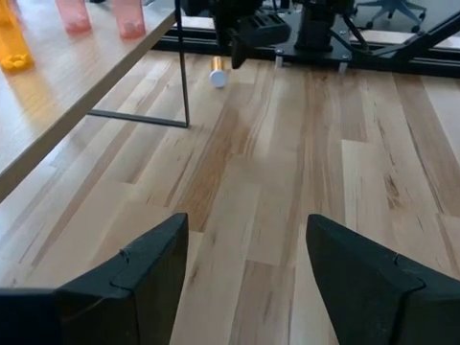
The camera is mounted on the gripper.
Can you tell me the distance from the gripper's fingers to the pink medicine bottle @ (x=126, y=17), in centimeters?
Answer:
22.6 centimeters
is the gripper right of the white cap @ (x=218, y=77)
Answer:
yes
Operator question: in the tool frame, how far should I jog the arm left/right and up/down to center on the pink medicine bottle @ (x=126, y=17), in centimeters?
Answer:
left: 9.3 centimeters / up: 9.1 centimeters
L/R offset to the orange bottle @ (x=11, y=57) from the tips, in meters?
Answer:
left: 0.163 meters
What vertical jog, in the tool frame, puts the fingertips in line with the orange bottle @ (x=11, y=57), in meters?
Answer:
up: 0.060 meters
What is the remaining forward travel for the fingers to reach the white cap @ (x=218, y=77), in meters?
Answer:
0.407 meters
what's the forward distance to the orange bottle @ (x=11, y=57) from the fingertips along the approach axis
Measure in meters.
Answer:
0.137 meters
